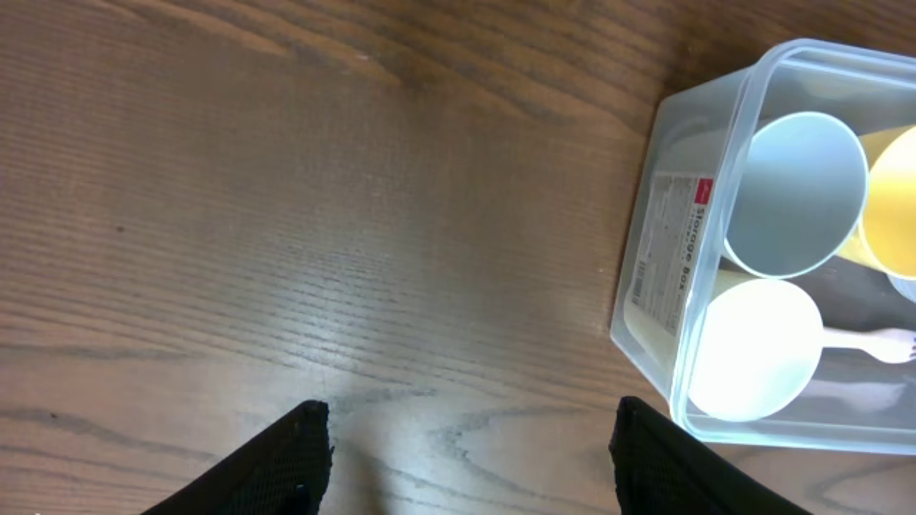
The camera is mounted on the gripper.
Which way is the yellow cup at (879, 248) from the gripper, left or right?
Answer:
Right.
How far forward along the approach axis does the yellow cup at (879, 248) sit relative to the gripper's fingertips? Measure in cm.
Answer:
Approx. 13.7 cm.
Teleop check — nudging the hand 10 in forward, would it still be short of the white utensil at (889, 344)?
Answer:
Nope.
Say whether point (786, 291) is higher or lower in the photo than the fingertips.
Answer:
Higher.
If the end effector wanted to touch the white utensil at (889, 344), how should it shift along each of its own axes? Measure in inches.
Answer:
Right by 12.2 in, down by 5.2 in and forward by 8.0 in.
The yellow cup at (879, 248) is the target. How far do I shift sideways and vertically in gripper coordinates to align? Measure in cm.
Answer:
Right by 20.7 cm and down by 2.4 cm.
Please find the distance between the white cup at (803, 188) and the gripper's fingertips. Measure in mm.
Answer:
Approx. 236 mm.
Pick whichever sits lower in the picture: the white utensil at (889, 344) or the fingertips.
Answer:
The fingertips.
